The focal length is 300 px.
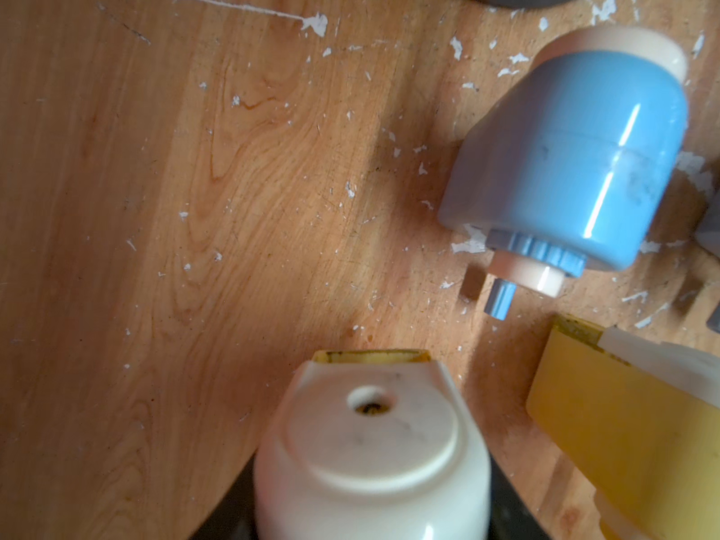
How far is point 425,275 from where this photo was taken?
172mm

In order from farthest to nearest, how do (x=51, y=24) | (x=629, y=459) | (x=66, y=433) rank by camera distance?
(x=66, y=433) > (x=51, y=24) > (x=629, y=459)

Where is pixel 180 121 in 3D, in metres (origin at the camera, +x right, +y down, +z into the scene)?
(-0.096, -0.075, 0.165)

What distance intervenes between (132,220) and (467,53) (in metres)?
0.202

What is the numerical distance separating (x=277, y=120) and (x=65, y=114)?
11.1 cm

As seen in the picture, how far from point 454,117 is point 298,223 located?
0.336 feet

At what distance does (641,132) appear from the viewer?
0.084 metres

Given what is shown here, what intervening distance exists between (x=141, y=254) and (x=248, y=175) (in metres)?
0.072

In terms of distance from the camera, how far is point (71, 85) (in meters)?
0.163

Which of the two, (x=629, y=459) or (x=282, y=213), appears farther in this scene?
(x=282, y=213)

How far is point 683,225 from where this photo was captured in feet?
0.554

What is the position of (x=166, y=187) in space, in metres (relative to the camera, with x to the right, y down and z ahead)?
(-0.105, -0.042, 0.168)

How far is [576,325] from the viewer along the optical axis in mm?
157

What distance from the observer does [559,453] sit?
18.3 cm

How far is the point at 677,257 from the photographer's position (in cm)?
17.1

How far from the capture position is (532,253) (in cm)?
9.9

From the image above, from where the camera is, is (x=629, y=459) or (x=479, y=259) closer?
(x=629, y=459)

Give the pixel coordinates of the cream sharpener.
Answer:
[370,449]

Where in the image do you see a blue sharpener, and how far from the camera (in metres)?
[566,155], 0.087 metres
